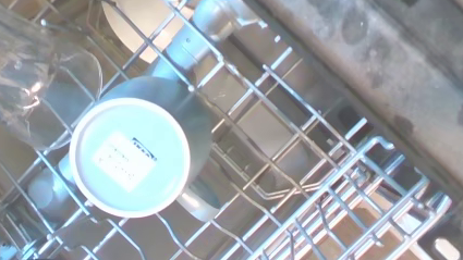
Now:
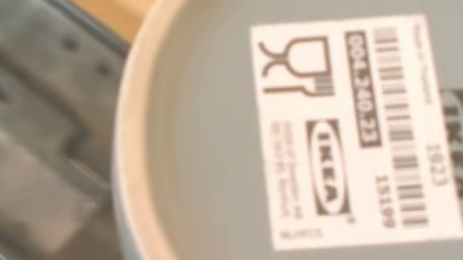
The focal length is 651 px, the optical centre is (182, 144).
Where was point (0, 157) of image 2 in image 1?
[389, 51]
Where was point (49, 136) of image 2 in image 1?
[439, 37]
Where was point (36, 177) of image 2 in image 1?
[422, 76]
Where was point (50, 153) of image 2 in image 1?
[438, 54]
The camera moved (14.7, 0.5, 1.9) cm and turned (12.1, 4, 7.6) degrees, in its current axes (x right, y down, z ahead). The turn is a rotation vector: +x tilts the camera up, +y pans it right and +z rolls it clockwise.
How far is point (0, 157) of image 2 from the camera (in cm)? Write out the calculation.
Same point in image 1: (389, 51)
Lens distortion: small
Corrected for the turn = (389, 51) rotated by (-12.1, -4, -7.6) degrees = (333, 166)
Shift in x = 333 − 0 = 333 px
Pixels from centre = 333 − 182 = 151 px
Depth = (focal length × move right − pixels from centre × move ahead) / shift = (651 × 14.7 − 151 × 1.9) / 333 = (9569.7 − 286.9) / 333 = 9282.8 / 333 = 27.9 cm
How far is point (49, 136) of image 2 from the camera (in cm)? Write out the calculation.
Same point in image 1: (439, 37)
Lens distortion: small
Corrected for the turn = (439, 37) rotated by (-12.1, -4, -7.6) degrees = (377, 147)
Shift in x = 377 − 49 = 328 px
Pixels from centre = 377 − 182 = 195 px
Depth = (focal length × move right − pixels from centre × move ahead) / shift = (651 × 14.7 − 195 × 1.9) / 328 = (9569.7 − 370.5) / 328 = 9199.2 / 328 = 28.0 cm
